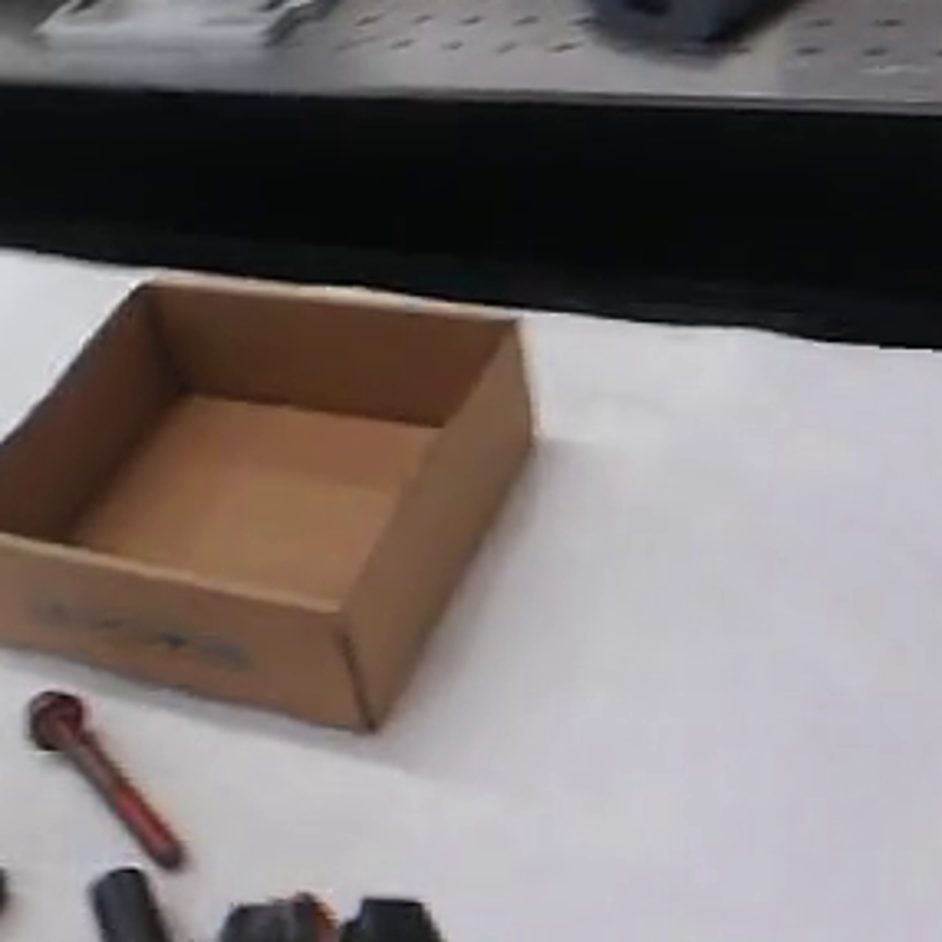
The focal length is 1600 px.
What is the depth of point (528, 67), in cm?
64.3
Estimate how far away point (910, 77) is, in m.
0.573
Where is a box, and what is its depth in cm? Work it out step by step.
Location: (245, 505)
Endpoints: (22, 424), (483, 536)
Size in pixels = sqrt((483 - 22)^2 + (536 - 424)^2) = 474 px
Physical size ≈ 16.1 cm
Distance = focal length * physical size / size in pixels = 1600 * 16.1 / 474 = 54.3 cm
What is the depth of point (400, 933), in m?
0.100
